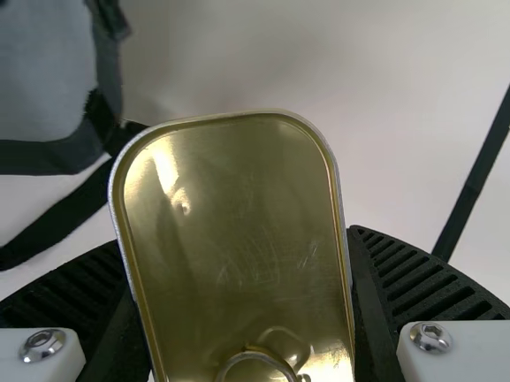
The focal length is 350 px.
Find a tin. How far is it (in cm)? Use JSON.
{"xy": [221, 202], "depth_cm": 8.5}
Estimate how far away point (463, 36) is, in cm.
32.9
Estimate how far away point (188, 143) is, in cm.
8.3
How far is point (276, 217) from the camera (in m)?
0.087
